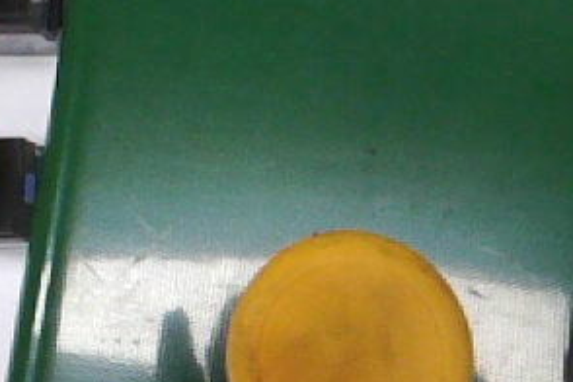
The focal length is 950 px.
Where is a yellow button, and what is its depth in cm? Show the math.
Location: (351, 361)
Edge pixels: (227, 358), (472, 358)
Span in the image = 472 - 227 = 245 px
Actual span ≈ 4.0 cm
Depth = focal length * actual span / span in the image = 950 * 4.0 / 245 = 15.5 cm
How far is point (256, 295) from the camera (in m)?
0.161
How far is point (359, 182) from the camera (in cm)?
22.5
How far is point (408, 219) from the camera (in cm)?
22.3
